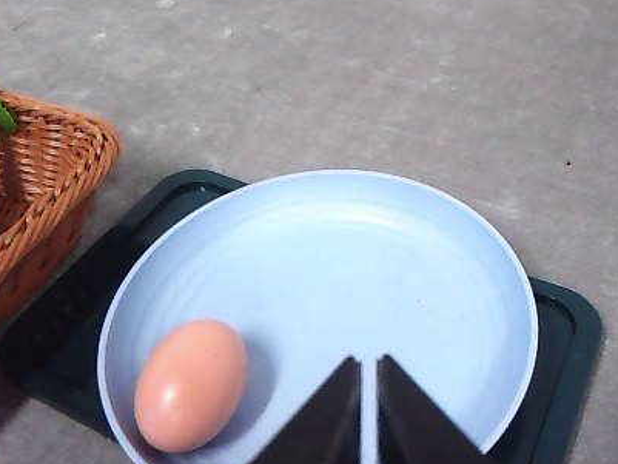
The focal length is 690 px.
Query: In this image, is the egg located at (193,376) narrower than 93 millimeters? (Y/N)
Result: Y
